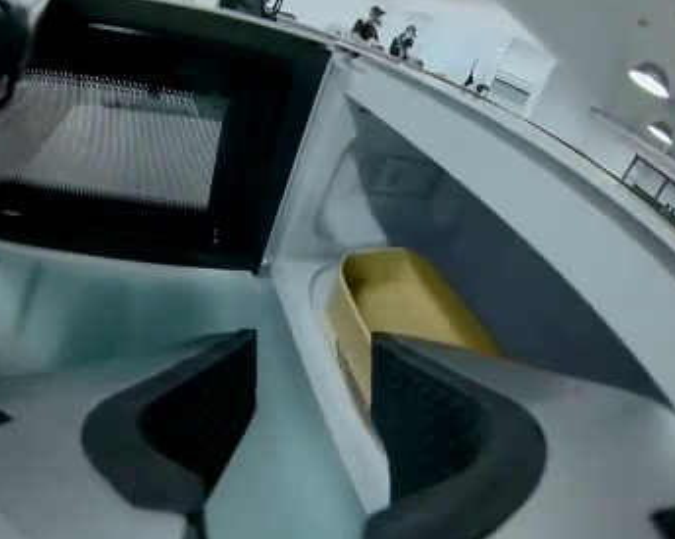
- container pixel: 413,298
- range the surface at 244,304 to the open door at 118,144 (centimeters): 19.2
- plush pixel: Can't see any plush.
